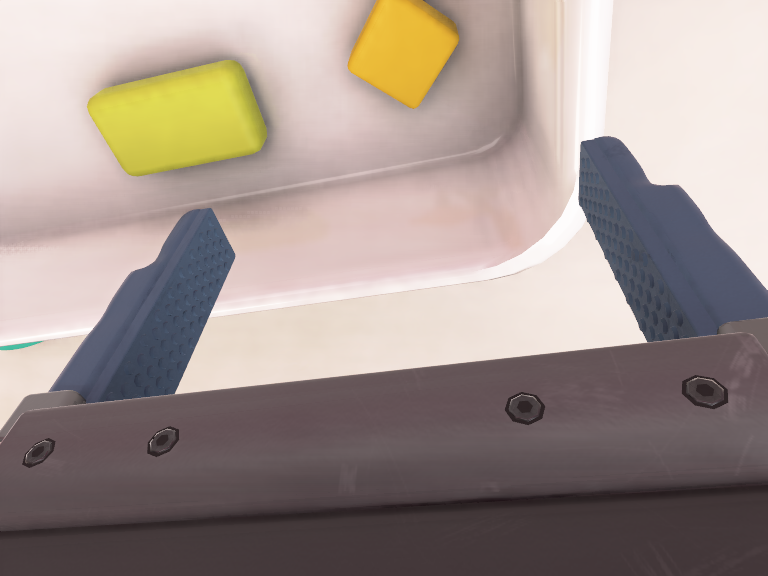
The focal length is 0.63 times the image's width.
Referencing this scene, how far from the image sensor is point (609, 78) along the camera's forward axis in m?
0.30

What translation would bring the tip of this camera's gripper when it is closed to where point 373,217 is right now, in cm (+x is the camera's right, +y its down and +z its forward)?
(-0.8, -1.6, 14.1)

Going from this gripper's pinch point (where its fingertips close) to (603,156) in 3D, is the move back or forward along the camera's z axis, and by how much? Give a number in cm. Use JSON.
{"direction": "back", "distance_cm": 2.5}

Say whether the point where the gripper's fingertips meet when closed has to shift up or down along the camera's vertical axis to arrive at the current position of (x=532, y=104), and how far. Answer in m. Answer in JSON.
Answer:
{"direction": "up", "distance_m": 0.074}

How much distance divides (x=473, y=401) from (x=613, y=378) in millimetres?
18

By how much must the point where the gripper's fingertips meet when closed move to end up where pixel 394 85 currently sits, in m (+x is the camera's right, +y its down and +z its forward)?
(0.004, -0.083, 0.114)

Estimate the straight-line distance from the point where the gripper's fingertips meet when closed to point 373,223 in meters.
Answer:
0.14

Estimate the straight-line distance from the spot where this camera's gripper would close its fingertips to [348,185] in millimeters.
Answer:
186

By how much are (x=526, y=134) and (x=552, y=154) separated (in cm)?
5.7

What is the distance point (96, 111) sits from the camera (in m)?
0.29

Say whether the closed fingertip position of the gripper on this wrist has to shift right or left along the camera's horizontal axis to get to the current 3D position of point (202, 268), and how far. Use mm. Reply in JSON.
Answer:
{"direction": "left", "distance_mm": 55}

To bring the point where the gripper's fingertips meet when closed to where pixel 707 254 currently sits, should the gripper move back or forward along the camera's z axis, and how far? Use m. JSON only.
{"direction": "back", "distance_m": 0.060}

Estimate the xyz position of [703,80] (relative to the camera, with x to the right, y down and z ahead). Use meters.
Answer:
(0.196, -0.127, 0.303)

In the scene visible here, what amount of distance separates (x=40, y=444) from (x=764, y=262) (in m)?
0.47

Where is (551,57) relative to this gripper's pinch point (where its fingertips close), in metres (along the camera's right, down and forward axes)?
(0.068, -0.071, 0.054)

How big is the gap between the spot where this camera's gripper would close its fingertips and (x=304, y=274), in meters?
0.12

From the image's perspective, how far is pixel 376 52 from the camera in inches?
10.08

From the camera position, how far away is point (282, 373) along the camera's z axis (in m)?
0.51

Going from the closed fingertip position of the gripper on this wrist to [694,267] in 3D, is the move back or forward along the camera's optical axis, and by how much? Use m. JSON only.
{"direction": "back", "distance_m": 0.062}

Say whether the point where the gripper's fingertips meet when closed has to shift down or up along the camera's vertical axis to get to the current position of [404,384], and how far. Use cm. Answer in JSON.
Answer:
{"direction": "down", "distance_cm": 3.9}
